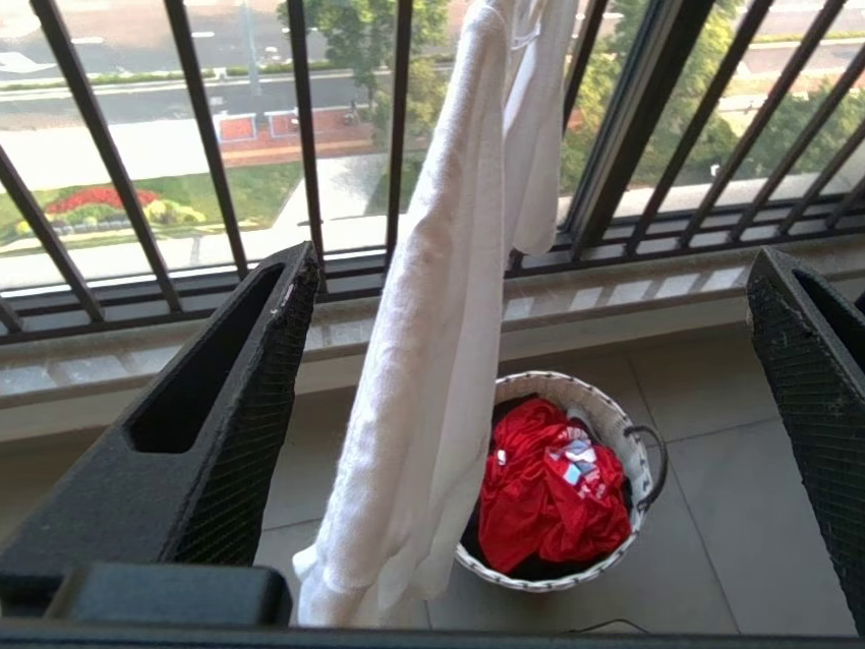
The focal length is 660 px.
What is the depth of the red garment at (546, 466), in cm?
111.1
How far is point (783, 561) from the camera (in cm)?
137.2
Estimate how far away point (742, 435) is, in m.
1.525
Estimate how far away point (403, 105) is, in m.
1.010
